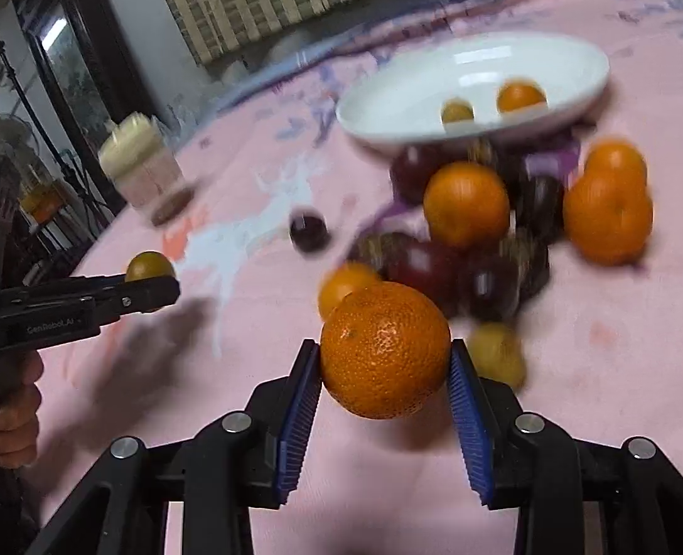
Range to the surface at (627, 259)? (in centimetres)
14.7 centimetres

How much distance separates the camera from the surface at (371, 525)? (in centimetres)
11.5 centimetres

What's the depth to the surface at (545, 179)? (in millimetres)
165 millimetres

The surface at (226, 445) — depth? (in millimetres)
71 millimetres

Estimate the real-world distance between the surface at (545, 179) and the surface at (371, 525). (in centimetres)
16.9 centimetres

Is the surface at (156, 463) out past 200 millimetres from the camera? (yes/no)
no

